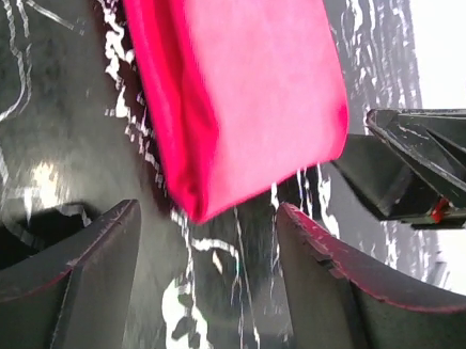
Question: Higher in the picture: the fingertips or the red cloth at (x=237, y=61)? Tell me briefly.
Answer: In the picture, the red cloth at (x=237, y=61) appears higher than the fingertips.

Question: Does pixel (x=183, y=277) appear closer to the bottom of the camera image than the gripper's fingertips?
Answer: Yes.

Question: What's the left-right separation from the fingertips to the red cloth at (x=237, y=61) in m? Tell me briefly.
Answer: Approximately 0.012 meters right.

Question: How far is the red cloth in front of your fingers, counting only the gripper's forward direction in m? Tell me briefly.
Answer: Around 0.069 meters to go.

